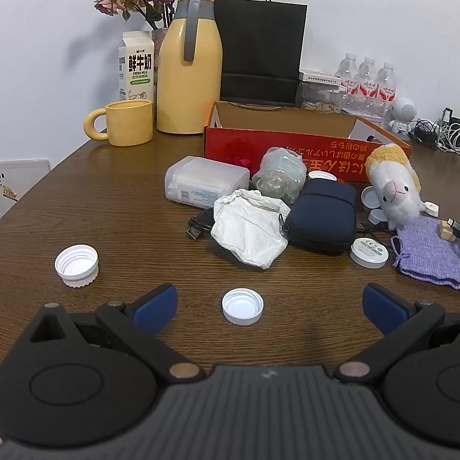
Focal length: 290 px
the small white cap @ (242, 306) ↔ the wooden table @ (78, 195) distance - 28.0 centimeters
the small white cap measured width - 3.0 centimeters
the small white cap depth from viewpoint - 20.2 centimeters
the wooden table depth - 32.4 centimeters
